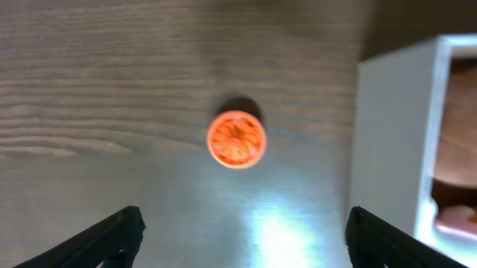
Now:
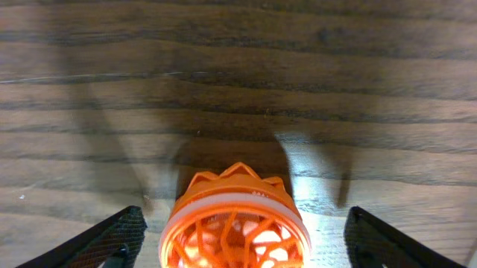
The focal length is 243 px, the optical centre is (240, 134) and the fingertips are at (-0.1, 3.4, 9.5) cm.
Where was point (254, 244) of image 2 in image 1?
[244, 138]
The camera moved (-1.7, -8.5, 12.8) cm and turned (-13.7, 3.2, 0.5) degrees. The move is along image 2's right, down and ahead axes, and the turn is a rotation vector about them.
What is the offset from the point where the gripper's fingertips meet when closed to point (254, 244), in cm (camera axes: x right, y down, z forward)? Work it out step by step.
Match in image 1: (244, 138)
Lens distortion: small
Corrected for the turn = (244, 138) rotated by (13.7, -3.2, -0.5) degrees = (230, 79)
Disparity in y = 79 - 244 = -165 px
Pixels from centre = 79 - 134 = -55 px
Depth = (focal length * move down - pixels from centre * move ahead) / disparity = (243 * (-8.5) - (-55) * 12.8) / (-165) = (-2065.5 - (-704)) / (-165) = -1361.5 / (-165) = 8.3 cm
Right of the camera = (x - centre x) * depth / focal length = (254 - 240) * 8.3 / 243 = 0.5 cm
Down from the camera = (y - centre y) * depth / focal length = (244 - 134) * 8.3 / 243 = 3.8 cm
From the fingertips = (right, down, depth) - fingertips = (0.5, 3.8, 8.3) - (-0.1, 3.4, 9.5) = (0.6, 0.4, -1.2) cm
If I closed now, would that point be between the fingertips? yes
